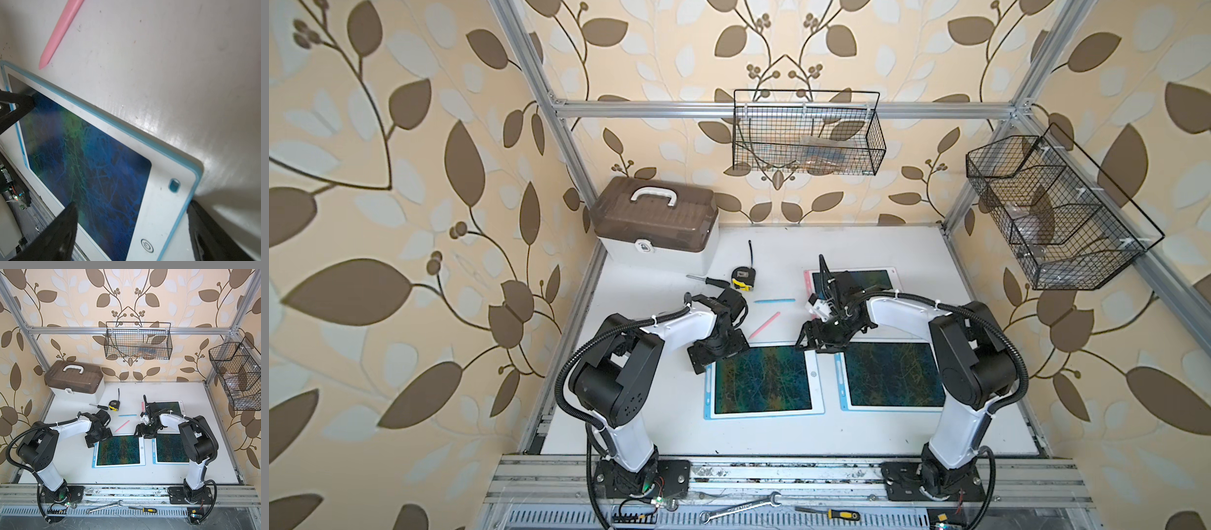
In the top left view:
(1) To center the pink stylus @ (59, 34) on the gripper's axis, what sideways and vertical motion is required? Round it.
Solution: Left by 6 cm, then up by 10 cm
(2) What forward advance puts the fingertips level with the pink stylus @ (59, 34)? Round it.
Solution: 7 cm
